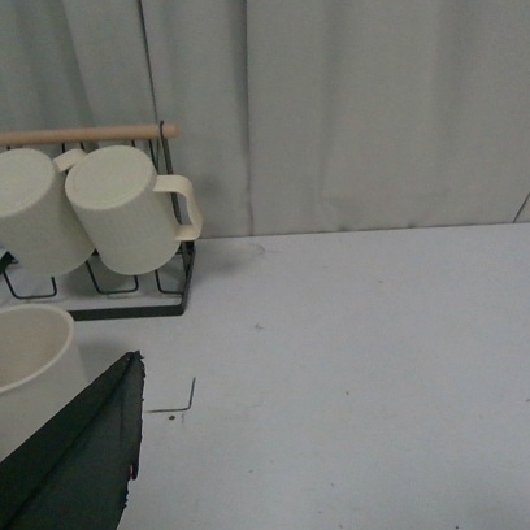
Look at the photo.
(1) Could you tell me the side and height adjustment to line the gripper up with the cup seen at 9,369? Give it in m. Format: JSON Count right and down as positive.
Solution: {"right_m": -0.234, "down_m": 0.226}
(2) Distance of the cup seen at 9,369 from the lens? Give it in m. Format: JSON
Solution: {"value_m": 0.410}
